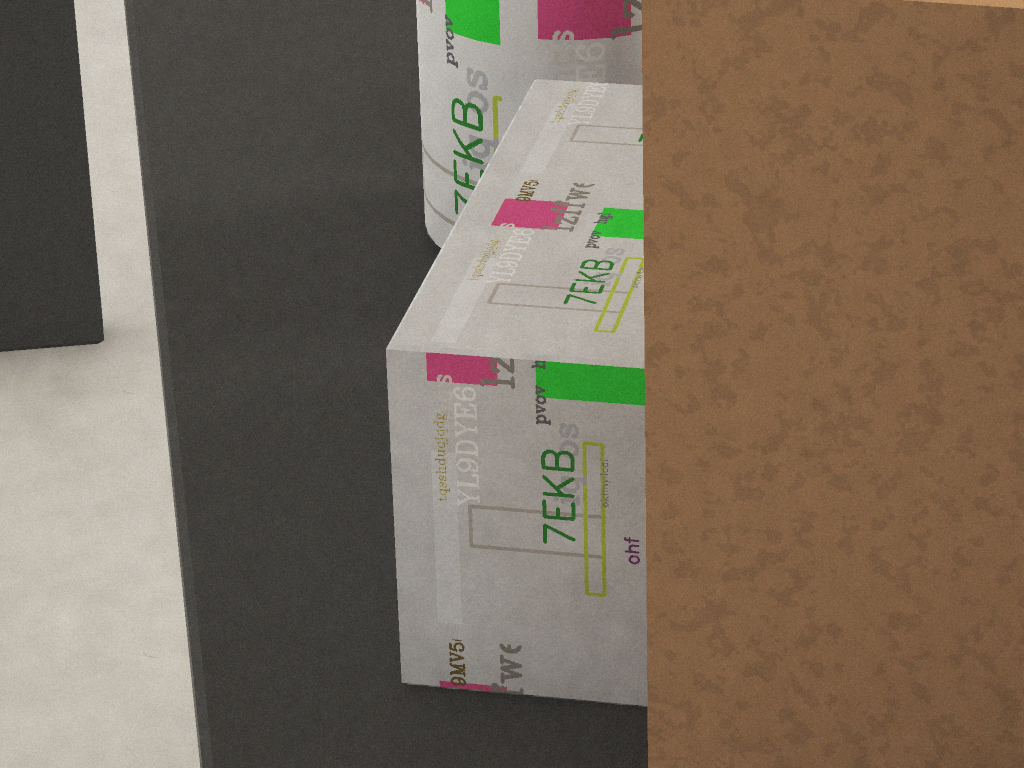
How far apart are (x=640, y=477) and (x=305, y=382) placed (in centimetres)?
16.3

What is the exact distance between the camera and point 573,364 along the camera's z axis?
0.602 meters

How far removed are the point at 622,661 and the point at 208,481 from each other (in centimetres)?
12.6

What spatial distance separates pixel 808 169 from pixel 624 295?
0.126m

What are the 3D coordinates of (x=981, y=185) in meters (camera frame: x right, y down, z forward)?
(0.069, -0.029, 0.495)

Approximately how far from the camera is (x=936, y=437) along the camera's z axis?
51.6 centimetres

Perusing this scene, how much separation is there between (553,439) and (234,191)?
10.26 inches

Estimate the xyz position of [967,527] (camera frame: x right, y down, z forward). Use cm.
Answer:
(7.1, 2.2, 52.2)

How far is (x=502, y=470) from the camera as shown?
615 millimetres

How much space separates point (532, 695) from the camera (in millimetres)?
637

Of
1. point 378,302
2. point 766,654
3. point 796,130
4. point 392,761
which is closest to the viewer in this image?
point 796,130

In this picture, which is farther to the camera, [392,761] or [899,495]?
[392,761]

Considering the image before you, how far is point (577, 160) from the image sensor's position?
68.1cm

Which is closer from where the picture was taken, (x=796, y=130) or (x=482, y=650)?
(x=796, y=130)

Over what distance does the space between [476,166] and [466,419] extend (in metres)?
0.181

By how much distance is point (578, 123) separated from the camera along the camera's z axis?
2.290ft

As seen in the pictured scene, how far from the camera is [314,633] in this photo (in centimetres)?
66.0

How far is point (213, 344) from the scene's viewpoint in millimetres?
774

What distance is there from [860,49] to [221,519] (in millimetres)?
250

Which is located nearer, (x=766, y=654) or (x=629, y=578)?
(x=766, y=654)

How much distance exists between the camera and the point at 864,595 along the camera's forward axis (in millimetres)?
532

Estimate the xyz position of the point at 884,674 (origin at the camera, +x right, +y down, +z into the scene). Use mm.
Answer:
(60, 46, 538)

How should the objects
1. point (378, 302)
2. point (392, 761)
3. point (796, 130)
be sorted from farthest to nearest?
1. point (378, 302)
2. point (392, 761)
3. point (796, 130)
